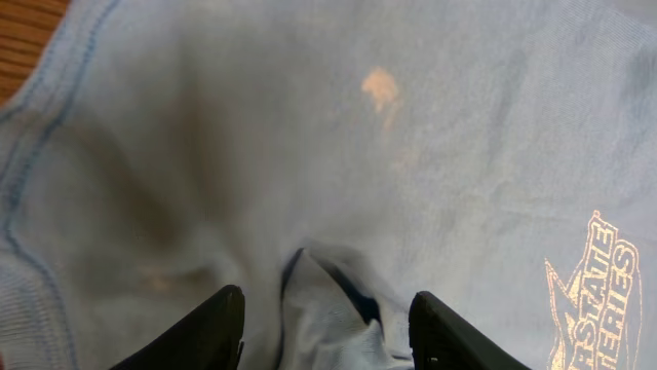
The axial distance from the jaws to the cloth at pixel x=418, y=132 is 2.3 inches.
In the wrist camera view, aligning the jaws with the cloth at pixel x=418, y=132 takes a move of 1.4 inches right and 1.3 inches up.
